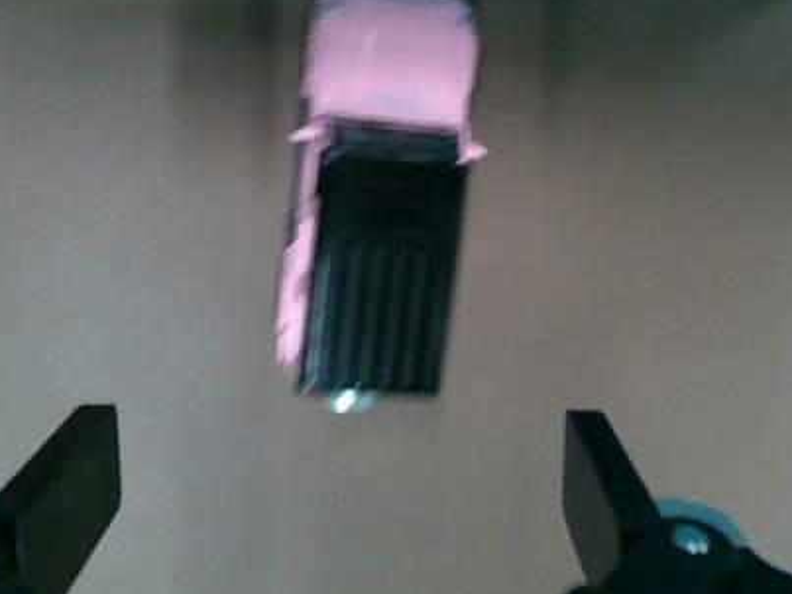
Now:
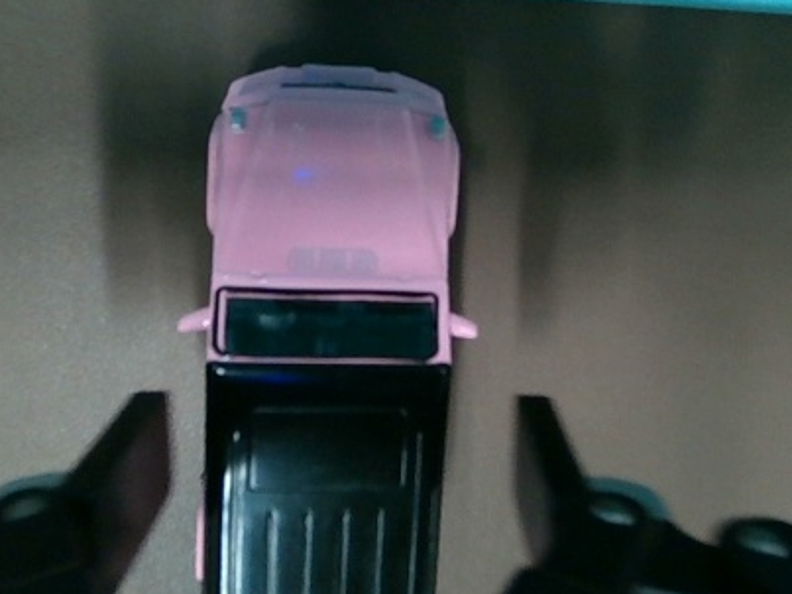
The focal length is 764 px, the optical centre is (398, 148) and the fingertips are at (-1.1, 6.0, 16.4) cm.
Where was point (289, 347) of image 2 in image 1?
[369, 157]
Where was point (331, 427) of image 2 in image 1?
[395, 196]
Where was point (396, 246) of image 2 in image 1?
[434, 97]
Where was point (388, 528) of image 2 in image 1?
[430, 259]
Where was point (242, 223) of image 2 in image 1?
[340, 74]
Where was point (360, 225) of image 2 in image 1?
[413, 81]
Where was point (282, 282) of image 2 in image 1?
[363, 113]
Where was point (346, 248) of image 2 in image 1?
[404, 95]
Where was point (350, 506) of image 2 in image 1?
[407, 243]
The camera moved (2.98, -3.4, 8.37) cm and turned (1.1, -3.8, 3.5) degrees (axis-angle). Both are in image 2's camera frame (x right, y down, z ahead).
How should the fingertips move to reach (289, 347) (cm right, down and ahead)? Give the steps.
Same point in image 1: (369, 157)
Lens distortion: small
With the camera's turn undone = (369, 157) rotated by (-1.1, 3.8, -3.5) degrees = (421, 172)
Disparity in y = 172 - 347 = -175 px
Pixels from centre = 172 - 148 = 24 px
Depth = (focal length * move down - pixels from centre * move ahead) / disparity = (764 * (-3.4) - 24 * 8.37) / (-175) = (-2597.6 - 200.88) / (-175) = -2798.48 / (-175) = 16.0 cm
Right of the camera = (x - centre x) * depth / focal length = (289 - 398) * 16.0 / 764 = -2.3 cm
Down from the camera = (y - centre y) * depth / focal length = (347 - 148) * 16.0 / 764 = 4.2 cm
Offset = (right, down, depth) - fingertips = (-2.3, 4.2, 16.0) - (-1.1, 6.0, 16.4) = (-1.2, -1.8, -0.4) cm
Between the fingers? no
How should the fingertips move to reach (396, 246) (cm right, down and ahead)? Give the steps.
Same point in image 1: (434, 97)
Lens distortion: small
With the camera's turn undone = (434, 97) rotated by (-1.1, 3.8, -3.5) degrees = (482, 108)
Disparity in y = 108 - 246 = -138 px
Pixels from centre = 108 - 148 = -40 px
Depth = (focal length * move down - pixels from centre * move ahead) / disparity = (764 * (-3.4) - (-40) * 8.37) / (-138) = (-2597.6 - (-334.8)) / (-138) = -2262.8 / (-138) = 16.4 cm
Right of the camera = (x - centre x) * depth / focal length = (396 - 398) * 16.4 / 764 = 0.0 cm
Down from the camera = (y - centre y) * depth / focal length = (246 - 148) * 16.4 / 764 = 2.1 cm
Offset = (right, down, depth) - fingertips = (0.0, 2.1, 16.4) - (-1.1, 6.0, 16.4) = (1.1, -3.9, 0.0) cm
Between the fingers? no
